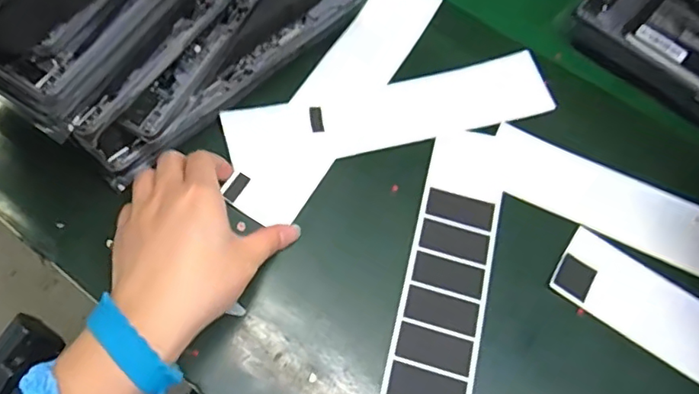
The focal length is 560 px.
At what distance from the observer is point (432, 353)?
375mm

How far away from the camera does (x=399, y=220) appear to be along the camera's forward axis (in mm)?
416

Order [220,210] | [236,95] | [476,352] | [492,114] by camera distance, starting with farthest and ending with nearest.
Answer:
1. [492,114]
2. [236,95]
3. [476,352]
4. [220,210]

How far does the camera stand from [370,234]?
16.08 inches

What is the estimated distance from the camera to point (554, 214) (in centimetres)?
43.1

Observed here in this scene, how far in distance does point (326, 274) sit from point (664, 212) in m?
0.265

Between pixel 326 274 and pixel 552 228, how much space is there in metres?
0.171

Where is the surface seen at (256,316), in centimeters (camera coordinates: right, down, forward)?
(-6.3, 8.0, 36.8)

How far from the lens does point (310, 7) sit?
0.458 metres

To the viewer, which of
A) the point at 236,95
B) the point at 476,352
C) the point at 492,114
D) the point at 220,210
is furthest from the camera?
the point at 492,114

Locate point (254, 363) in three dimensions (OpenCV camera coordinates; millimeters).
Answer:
(-62, 108, 355)

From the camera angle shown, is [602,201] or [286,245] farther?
[602,201]

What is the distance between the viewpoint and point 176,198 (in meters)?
0.333

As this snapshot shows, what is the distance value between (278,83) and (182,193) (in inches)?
5.97

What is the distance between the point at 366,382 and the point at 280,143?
188mm

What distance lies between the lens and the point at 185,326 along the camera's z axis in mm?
300

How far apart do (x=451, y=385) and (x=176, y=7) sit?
0.303 m

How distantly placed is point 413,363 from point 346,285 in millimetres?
67

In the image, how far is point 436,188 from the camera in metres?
0.432

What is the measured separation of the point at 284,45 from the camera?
44.0 centimetres

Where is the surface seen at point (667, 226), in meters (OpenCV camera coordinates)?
(0.239, 0.023, 0.448)

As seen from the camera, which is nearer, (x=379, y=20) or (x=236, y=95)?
(x=236, y=95)

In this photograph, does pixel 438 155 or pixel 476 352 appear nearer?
pixel 476 352
